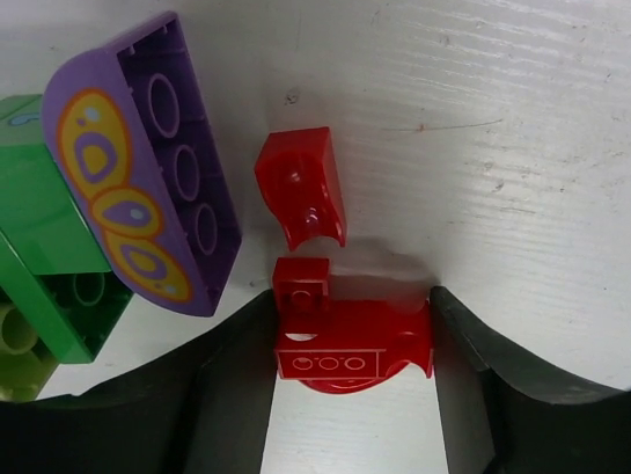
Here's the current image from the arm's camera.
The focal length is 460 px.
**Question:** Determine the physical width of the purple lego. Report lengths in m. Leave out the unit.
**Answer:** 0.033

